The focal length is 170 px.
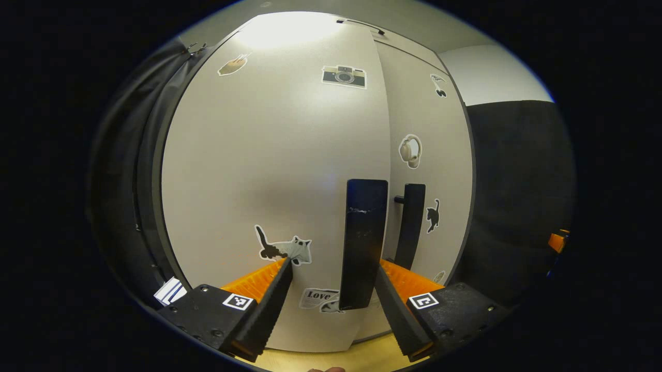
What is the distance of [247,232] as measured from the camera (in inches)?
5.23

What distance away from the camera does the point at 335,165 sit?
0.458ft

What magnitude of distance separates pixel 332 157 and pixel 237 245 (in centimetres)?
12.9

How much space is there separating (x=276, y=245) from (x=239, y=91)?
0.177 meters

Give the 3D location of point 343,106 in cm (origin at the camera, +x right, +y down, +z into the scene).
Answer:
(1.3, -8.8, 13.7)

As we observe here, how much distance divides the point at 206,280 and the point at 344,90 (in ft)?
0.942

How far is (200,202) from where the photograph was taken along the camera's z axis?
124mm

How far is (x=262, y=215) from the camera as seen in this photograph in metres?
0.134

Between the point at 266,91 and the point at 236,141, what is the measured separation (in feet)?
0.205

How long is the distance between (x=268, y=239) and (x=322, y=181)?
0.255 feet

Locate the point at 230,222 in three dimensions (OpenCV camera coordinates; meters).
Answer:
(-0.092, 0.035, 0.130)

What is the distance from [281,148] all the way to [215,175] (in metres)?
0.069

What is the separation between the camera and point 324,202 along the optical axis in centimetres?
14.0

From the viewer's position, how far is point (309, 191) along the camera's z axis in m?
0.138

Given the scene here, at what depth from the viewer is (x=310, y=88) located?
13.1 centimetres

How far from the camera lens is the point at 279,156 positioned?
0.133 metres

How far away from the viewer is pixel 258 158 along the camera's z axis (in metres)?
0.130

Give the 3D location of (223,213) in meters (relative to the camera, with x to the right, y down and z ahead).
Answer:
(-0.098, 0.025, 0.129)
